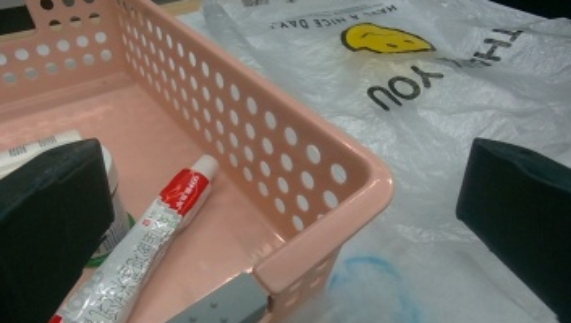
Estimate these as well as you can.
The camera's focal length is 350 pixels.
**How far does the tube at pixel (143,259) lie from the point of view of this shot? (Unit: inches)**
6.6 inches

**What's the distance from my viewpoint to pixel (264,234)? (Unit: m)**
0.201 meters

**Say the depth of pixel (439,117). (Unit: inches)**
11.5 inches

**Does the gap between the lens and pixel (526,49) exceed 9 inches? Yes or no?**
yes

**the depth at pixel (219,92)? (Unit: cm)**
19.9 centimeters

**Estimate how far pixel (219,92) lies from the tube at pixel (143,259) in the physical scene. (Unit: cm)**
9.8 centimeters

